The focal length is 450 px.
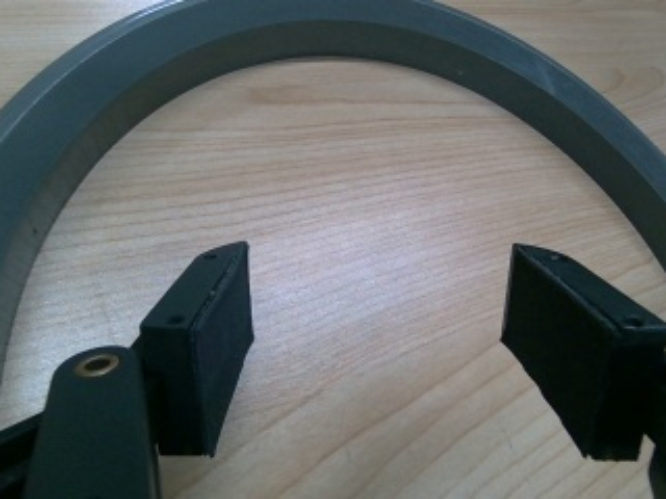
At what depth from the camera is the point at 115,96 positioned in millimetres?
114

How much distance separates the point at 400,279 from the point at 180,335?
0.08m

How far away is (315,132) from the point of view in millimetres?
149

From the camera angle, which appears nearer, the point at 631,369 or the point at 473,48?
the point at 631,369

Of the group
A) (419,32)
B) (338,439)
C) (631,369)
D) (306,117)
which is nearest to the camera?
(631,369)

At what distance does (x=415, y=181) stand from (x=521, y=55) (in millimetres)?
79

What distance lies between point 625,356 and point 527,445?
0.07m

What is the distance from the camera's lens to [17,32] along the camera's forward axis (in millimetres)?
127

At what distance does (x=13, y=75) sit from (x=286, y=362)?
0.10 metres

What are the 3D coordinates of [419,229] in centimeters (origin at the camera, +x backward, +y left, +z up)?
(-14.7, -2.8, 0.6)

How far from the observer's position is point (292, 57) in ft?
0.52

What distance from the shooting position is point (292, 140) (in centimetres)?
14.4

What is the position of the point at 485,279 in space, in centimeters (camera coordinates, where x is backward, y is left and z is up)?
(-14.7, -5.0, -1.0)

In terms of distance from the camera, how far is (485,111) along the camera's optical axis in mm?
186

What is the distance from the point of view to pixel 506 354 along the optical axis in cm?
13.7

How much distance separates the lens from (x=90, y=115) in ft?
0.36

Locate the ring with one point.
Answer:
[242,48]

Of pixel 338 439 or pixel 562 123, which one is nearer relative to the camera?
pixel 338 439
